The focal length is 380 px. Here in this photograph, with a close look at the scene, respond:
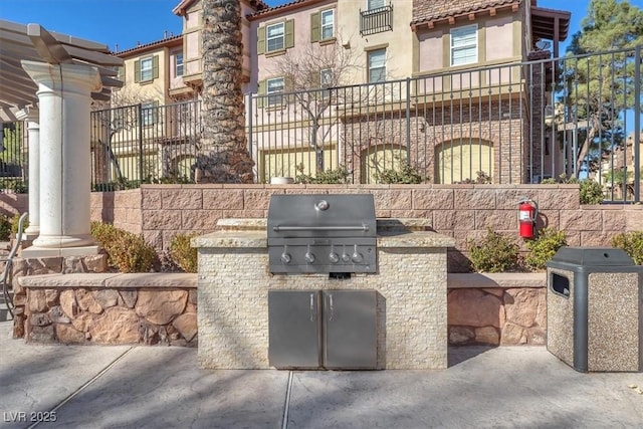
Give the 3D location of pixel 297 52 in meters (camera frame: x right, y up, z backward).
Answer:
(-1.11, 7.63, -18.11)

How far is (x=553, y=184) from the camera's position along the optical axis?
4824 mm

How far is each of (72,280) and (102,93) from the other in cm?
323

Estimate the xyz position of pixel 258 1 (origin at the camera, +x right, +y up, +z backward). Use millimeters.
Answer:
(-3249, 11019, -19875)

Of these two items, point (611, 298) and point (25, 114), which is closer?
point (611, 298)

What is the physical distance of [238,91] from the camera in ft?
19.0

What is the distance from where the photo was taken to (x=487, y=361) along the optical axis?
371cm

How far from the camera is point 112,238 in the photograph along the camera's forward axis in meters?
5.04

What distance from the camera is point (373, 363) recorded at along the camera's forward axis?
343 cm

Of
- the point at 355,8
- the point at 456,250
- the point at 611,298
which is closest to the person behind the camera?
the point at 611,298

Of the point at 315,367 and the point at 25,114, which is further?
the point at 25,114

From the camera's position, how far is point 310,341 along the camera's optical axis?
3408mm

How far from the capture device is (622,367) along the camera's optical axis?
3.41 m

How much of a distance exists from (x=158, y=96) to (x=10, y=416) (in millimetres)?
22290

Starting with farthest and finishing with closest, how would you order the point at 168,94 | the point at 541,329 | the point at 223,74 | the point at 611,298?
the point at 168,94 → the point at 223,74 → the point at 541,329 → the point at 611,298

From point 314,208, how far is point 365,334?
1206 mm

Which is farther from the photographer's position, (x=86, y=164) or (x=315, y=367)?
(x=86, y=164)

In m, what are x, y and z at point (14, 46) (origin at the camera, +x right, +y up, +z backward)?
(-4.40, 2.41, -5.51)

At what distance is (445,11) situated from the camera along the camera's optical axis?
14.4 metres

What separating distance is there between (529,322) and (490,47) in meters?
12.5

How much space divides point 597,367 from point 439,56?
13.4m

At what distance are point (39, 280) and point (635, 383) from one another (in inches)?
226

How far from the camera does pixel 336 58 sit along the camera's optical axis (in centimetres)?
1655
